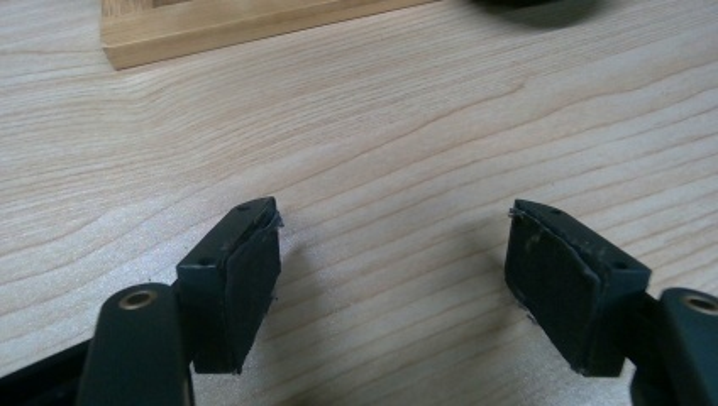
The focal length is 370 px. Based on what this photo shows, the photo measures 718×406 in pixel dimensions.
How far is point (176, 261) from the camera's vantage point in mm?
111

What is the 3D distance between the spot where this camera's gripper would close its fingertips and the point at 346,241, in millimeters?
14

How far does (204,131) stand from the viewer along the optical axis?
13.3 centimetres

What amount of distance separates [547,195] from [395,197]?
0.051 meters

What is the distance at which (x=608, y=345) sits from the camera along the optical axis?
2.58 inches

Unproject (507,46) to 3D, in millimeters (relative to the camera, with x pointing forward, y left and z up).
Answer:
(157, -63, 67)

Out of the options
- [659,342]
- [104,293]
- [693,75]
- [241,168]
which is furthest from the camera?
[693,75]

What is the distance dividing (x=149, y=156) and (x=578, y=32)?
18.3 cm

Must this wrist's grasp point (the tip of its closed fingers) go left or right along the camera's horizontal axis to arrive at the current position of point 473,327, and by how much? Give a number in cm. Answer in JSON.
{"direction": "right", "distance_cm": 2.2}

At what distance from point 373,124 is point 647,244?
9.8 cm

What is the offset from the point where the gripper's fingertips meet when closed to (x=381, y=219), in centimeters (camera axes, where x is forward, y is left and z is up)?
(0.5, 0.2, 0.2)

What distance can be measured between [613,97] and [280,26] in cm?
13.8

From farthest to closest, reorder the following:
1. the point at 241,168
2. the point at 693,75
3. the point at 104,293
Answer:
the point at 693,75 > the point at 241,168 > the point at 104,293

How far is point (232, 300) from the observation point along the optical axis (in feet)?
0.221

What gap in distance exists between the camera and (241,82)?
0.145 m

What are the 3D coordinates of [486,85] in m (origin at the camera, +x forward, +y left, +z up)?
(0.146, -0.051, 0.047)

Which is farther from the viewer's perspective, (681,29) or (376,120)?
(681,29)

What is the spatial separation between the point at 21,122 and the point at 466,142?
0.163 metres

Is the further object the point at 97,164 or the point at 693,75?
the point at 693,75

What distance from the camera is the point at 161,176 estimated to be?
0.408 feet

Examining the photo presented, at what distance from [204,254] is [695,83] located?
0.630 ft

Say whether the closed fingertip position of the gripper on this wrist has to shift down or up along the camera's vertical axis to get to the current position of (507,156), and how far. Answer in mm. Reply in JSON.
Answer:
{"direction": "up", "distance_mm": 24}

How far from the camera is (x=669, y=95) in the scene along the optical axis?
0.145 m

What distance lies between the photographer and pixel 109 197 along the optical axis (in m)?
0.120

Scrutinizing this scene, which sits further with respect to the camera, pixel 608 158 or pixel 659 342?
pixel 608 158

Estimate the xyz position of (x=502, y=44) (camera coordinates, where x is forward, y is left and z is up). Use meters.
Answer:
(0.157, -0.061, 0.068)

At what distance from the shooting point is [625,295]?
0.064 m
